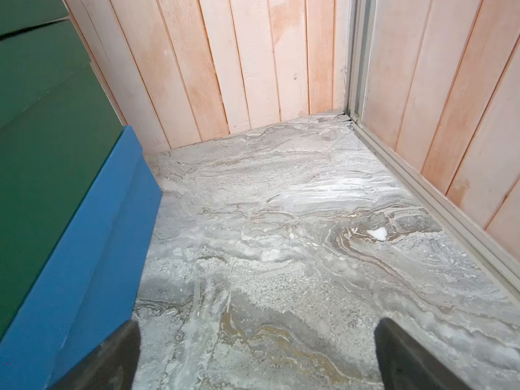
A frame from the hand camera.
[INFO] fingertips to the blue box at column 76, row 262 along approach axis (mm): 100
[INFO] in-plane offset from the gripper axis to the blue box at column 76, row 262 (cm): left by 16.0; down by 5.4
